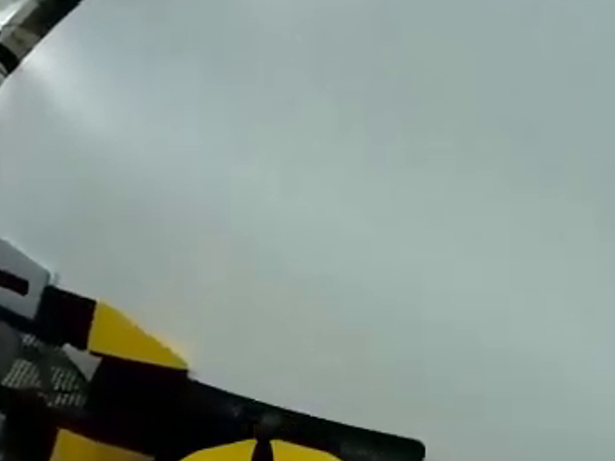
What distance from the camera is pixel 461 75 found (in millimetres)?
200

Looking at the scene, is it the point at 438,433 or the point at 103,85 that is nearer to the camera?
the point at 438,433

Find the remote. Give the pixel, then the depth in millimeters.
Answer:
[220, 428], 132 millimeters

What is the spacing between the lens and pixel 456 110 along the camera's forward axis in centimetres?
18.9

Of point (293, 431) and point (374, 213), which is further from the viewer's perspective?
point (374, 213)

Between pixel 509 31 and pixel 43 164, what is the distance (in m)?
0.41

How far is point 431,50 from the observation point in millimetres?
216

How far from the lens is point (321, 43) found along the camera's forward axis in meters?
0.25

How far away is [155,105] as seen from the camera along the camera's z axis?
0.876 ft

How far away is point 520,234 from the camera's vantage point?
14.9cm

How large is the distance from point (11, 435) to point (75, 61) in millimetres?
473

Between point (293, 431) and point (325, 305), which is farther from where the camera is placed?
point (325, 305)

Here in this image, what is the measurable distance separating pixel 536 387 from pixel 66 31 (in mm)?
779

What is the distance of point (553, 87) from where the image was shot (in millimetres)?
180

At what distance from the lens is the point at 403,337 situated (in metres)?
0.14

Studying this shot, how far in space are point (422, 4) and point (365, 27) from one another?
55mm

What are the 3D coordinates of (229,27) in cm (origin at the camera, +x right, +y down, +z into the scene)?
(-6.4, -18.4, 29.5)

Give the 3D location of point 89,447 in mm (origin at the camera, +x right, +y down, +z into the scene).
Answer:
(-83, 84, 109)
